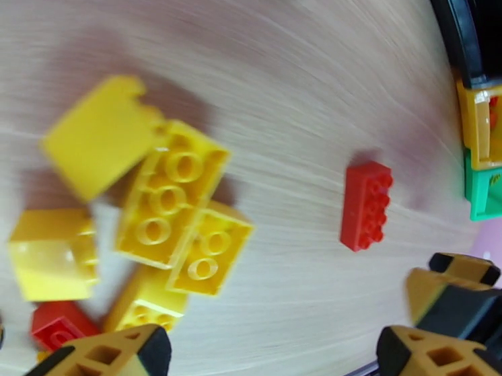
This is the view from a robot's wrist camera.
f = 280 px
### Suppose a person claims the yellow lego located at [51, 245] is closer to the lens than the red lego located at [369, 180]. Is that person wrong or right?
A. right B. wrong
A.

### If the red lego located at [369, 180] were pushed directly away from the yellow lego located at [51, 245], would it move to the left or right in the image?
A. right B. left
A.

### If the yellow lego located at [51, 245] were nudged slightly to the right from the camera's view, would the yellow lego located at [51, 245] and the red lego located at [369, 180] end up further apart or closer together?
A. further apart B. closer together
B.

